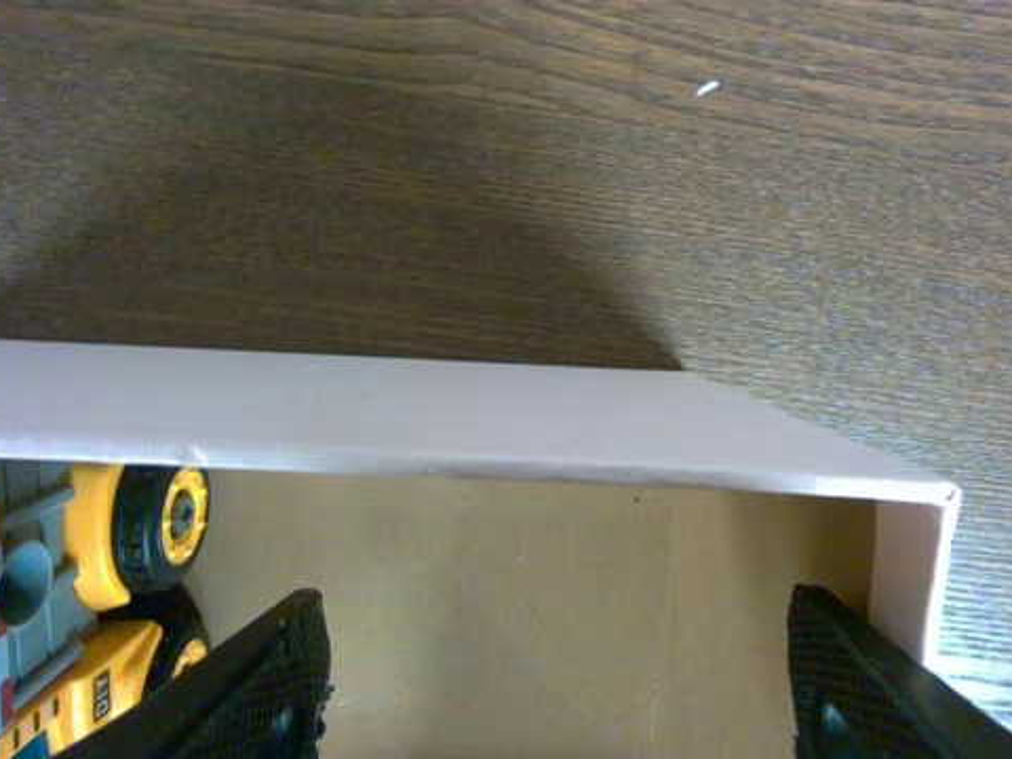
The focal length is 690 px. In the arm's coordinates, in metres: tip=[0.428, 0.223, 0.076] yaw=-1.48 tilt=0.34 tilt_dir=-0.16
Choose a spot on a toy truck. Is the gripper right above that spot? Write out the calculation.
Toy truck: at (36, 625)
Where the gripper would land: (513, 480)
Error right in the image ≈ -0.083 m
Error up in the image ≈ -0.008 m
Image right, in the arm's axes = (cos(yaw), sin(yaw)) = (cos(-1.48), sin(-1.48)) = (0.091, -0.996)
Image up, in the arm's axes = (-sin(yaw), cos(yaw)) = (0.996, 0.091)
Move = error right × image right + error up × image up = -0.083 × (0.091, -0.996) + (-0.008) × (0.996, 0.091) = (-0.016, 0.082) m
Target = tip + move = (0.428, 0.223) + (-0.016, 0.082) = (0.412, 0.305) m
Length of the move = √((-0.016)² + 0.082²) = 0.084 m
Lined up (within 0.02 m)? 0.084 ≥ 0.02, so no
